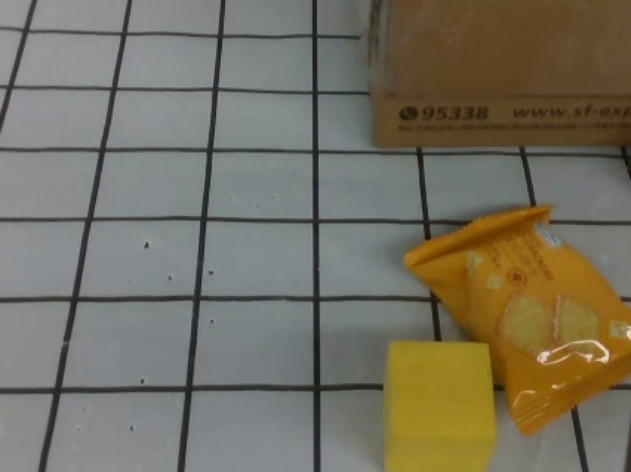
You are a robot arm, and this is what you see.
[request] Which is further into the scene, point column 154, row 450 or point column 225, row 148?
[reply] Point column 225, row 148
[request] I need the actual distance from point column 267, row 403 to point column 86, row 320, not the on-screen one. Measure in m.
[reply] 0.084m
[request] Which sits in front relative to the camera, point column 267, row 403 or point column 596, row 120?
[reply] Point column 267, row 403
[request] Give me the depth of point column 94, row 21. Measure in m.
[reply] 0.483m
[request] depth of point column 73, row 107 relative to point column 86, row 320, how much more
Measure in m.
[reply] 0.073m
